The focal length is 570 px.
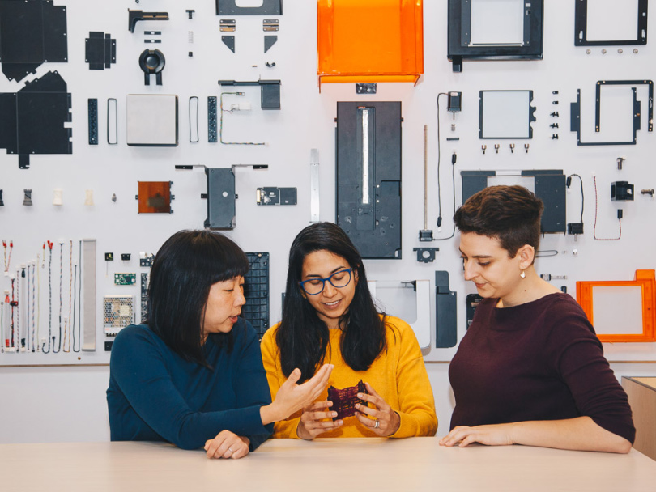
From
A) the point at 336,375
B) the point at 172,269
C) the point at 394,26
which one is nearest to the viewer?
the point at 172,269

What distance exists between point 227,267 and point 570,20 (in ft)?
9.67

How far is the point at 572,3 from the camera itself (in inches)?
138

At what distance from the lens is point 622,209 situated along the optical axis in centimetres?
352

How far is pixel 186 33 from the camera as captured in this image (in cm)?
352

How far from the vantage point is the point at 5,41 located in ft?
11.5

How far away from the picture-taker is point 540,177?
11.4 feet

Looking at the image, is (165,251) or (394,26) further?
(394,26)

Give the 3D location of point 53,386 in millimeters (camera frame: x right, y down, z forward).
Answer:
(-1708, 873, 3514)

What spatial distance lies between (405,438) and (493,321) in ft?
1.56

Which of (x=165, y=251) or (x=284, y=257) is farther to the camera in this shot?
(x=284, y=257)

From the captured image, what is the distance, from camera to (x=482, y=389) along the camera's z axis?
1.79 metres

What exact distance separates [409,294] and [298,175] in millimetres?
1019

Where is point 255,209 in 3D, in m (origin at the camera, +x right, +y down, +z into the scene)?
(-0.45, -0.23, 3.54)

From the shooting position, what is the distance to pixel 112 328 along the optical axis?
3500 mm

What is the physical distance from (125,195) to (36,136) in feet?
2.17

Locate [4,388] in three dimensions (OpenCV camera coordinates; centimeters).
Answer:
(-200, 88, 350)

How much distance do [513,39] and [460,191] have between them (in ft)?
3.24

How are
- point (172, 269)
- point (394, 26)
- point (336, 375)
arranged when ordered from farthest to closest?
point (394, 26), point (336, 375), point (172, 269)

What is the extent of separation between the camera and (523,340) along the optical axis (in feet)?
5.61

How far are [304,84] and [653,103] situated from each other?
7.12ft

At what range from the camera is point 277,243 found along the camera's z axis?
3.54 metres

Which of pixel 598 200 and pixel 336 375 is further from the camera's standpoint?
pixel 598 200
